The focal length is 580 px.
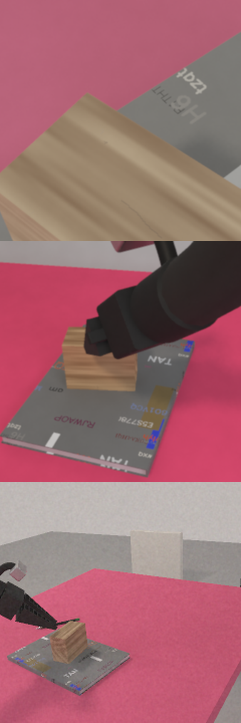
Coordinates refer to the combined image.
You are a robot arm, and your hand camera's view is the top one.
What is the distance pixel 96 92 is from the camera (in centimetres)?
26.0

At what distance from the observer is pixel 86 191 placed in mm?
150

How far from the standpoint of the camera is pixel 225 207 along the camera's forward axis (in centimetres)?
14.6

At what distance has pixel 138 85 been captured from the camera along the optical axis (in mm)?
261

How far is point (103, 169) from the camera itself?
0.505ft

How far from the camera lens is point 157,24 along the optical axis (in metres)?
0.284

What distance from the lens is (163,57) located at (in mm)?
271

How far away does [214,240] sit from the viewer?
14.1 centimetres

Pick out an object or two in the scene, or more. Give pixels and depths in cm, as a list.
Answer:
- block (137, 209): 14.7 cm
